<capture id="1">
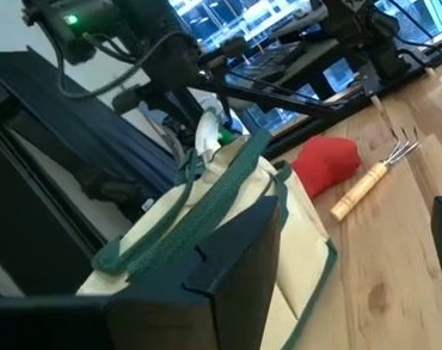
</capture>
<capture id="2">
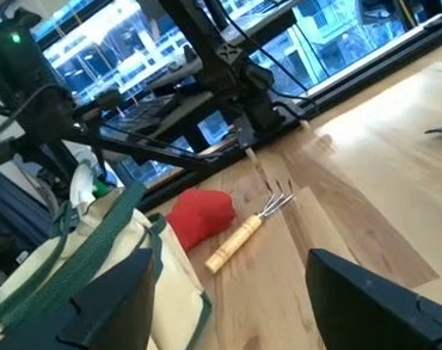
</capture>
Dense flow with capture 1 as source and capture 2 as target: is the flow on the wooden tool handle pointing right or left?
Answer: Left.
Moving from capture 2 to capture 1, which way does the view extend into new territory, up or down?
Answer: Down.
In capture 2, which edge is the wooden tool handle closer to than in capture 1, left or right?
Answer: Left.
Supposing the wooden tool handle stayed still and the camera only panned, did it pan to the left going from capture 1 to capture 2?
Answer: No.
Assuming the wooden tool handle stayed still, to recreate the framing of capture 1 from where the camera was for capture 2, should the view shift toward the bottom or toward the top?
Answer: Toward the bottom.
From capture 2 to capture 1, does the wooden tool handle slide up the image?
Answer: Yes.
